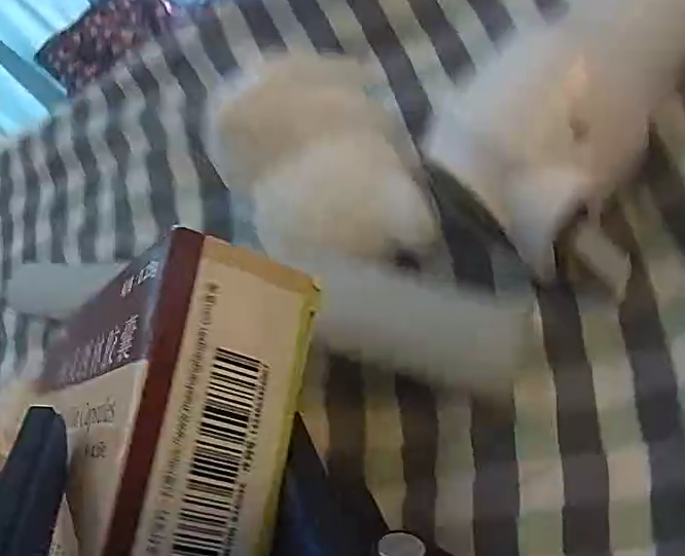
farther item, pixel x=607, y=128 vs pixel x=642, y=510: pixel x=607, y=128
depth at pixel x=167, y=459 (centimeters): 8.9
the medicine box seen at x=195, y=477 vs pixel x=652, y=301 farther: pixel x=652, y=301
